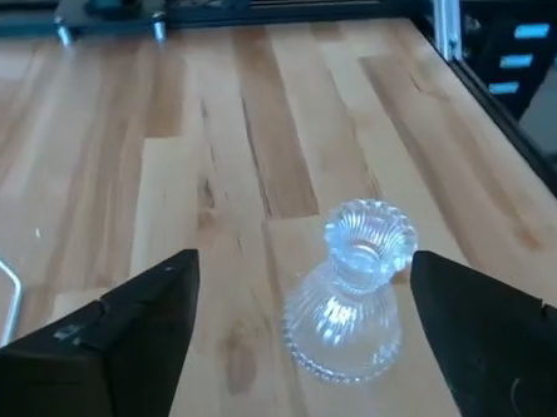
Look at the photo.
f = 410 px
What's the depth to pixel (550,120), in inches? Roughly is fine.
It's about 74in away.
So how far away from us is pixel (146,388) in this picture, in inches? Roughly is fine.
Pixel (146,388) sits about 3in away.
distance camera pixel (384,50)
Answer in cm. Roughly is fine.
Around 46cm.
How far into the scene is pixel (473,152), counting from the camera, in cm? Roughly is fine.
35cm or so.
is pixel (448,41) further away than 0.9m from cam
No
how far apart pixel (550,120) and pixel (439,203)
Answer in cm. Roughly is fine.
It comes to 197cm.
